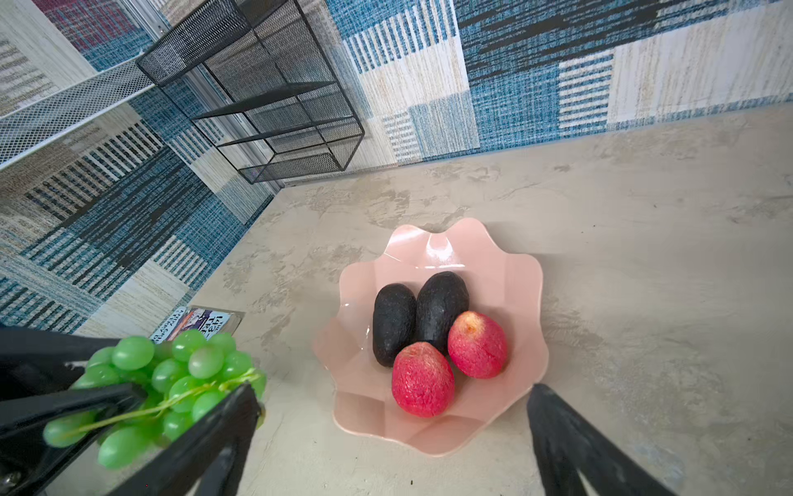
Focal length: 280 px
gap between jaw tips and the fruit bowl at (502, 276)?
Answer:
25.2 cm
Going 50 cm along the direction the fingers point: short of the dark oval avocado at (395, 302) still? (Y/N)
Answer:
N
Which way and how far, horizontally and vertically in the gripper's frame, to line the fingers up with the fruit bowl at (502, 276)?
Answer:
12.7 cm to the right and 8.3 cm down
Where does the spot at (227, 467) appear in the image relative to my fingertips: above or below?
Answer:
below
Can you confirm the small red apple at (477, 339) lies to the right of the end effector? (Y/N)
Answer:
Y
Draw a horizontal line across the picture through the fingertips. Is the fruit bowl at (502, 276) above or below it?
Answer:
above
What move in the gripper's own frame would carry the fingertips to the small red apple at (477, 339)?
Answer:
7.9 cm to the right, 9.6 cm down and 12.4 cm forward
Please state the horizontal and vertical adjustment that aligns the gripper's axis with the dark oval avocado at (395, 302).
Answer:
0.6 cm to the right and 11.4 cm down
